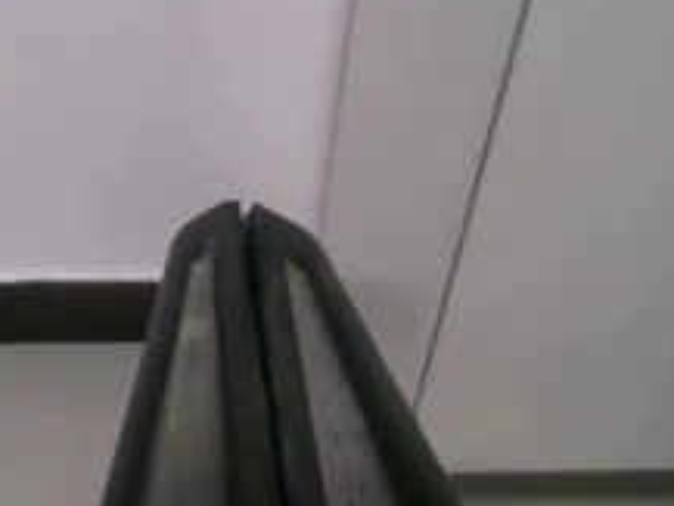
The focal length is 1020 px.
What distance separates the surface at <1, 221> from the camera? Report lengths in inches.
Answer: 33 in
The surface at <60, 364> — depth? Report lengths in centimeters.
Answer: 90 cm
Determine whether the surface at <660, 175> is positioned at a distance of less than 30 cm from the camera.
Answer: no
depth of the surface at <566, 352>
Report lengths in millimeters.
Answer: 673 mm
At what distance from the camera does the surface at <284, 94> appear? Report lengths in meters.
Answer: 0.83 m
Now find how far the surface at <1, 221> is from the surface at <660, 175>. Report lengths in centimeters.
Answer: 53 cm
